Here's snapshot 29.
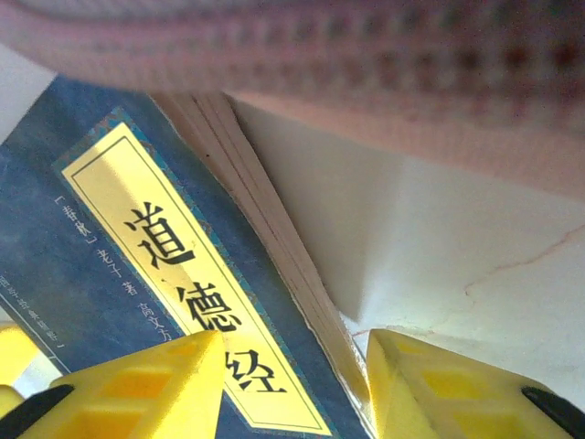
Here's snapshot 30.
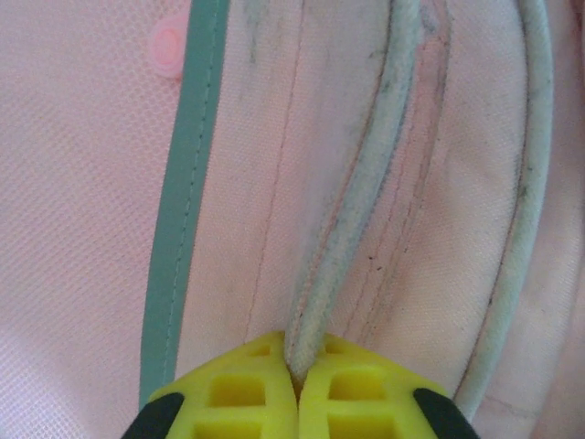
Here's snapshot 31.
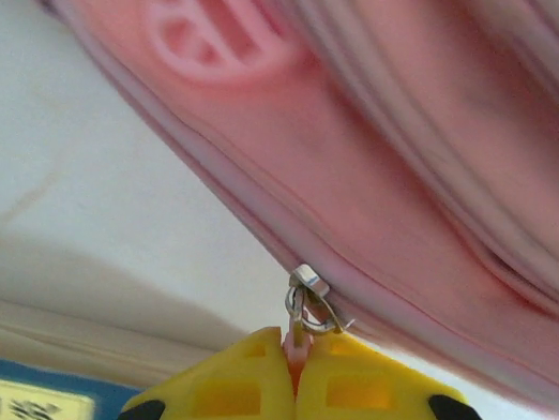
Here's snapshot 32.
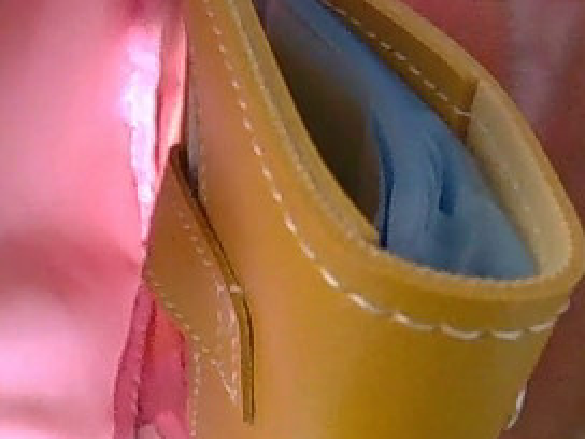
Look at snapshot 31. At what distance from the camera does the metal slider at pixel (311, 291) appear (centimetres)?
9.9 centimetres

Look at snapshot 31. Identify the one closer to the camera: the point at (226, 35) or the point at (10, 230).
the point at (226, 35)

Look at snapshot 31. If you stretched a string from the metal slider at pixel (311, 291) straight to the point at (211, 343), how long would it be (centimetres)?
7.4 centimetres

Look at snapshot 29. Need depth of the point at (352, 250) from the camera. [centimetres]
8.5 centimetres

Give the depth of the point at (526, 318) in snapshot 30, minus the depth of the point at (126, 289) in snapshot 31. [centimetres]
-5.6 centimetres

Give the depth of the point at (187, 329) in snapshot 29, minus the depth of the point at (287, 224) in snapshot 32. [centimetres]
2.4 centimetres

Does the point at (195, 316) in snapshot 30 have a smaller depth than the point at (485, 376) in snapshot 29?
no

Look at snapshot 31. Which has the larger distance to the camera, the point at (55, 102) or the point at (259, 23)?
the point at (55, 102)

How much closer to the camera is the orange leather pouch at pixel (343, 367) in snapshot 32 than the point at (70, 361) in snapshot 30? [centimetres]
3.6 centimetres

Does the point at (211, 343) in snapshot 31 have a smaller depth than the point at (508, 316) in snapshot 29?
no

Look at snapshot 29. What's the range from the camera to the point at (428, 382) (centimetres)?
6.5 centimetres

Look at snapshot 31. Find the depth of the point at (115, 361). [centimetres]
13.7 centimetres

